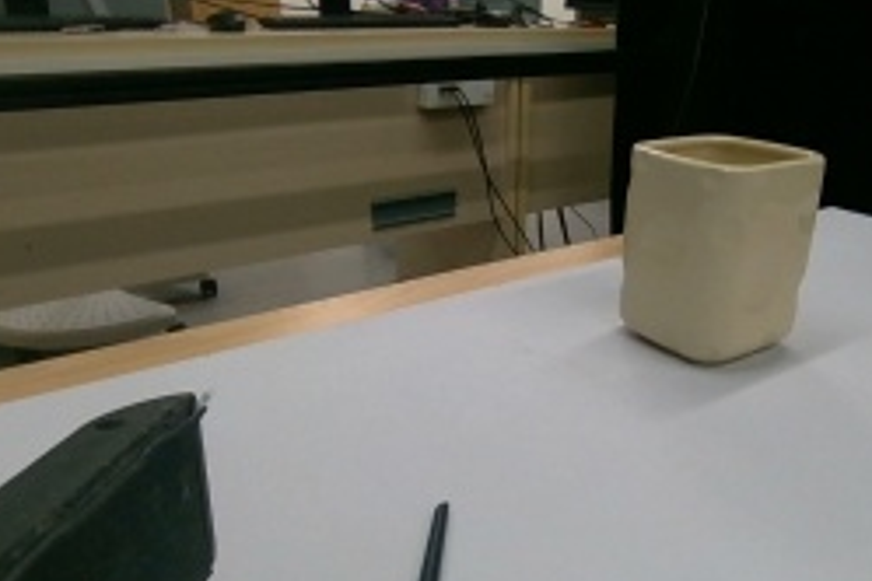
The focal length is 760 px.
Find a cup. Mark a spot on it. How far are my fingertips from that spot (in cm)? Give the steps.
Where the fingertips would meet: pixel (552, 424), depth: about 11.4 cm
Cup: pixel (726, 190), depth: about 36.4 cm
Ahead = object depth - fingertip depth = 36.4 - 11.4 = 25.0 cm
Right of the fingertips: about 10.5 cm
Down from the fingertips: about -9.6 cm
Distance = sqrt(ahead^2 + right^2 + down^2) = sqrt(25.0^2 + 10.5^2 + (-9.6)^2) = 28.8 cm
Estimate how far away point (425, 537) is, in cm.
28.4
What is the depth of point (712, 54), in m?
1.327
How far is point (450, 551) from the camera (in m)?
0.275
